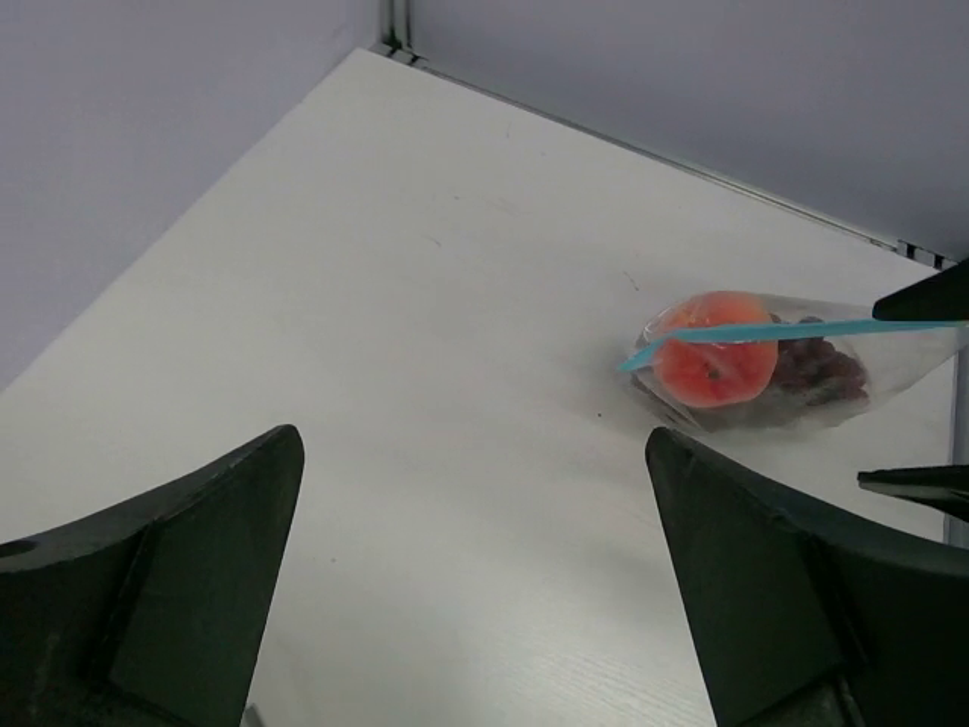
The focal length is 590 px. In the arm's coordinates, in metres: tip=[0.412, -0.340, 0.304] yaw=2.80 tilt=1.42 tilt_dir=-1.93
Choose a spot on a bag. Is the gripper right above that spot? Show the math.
Bag: pixel (729, 359)
Spot straight below the gripper: (446, 624)
Offset right in the image ≈ 0.177 m
Offset up in the image ≈ 0.150 m
Image right, in the arm's axes = (cos(yaw), sin(yaw)) = (cos(2.80), sin(2.80)) = (-0.942, 0.335)
Image up, in the arm's axes = (-sin(yaw), cos(yaw)) = (-0.335, -0.942)
Move = offset right × image right + offset up × image up = 0.177 × (-0.942, 0.335) + 0.150 × (-0.335, -0.942) = (-0.217, -0.082) m
New position = tip + move = (0.412, -0.340) + (-0.217, -0.082) = (0.195, -0.422) m
Length of the move = √((-0.217)² + (-0.082)²) = 0.232 m
Lined up (within 0.02 m)? 0.232 ≥ 0.02, so no
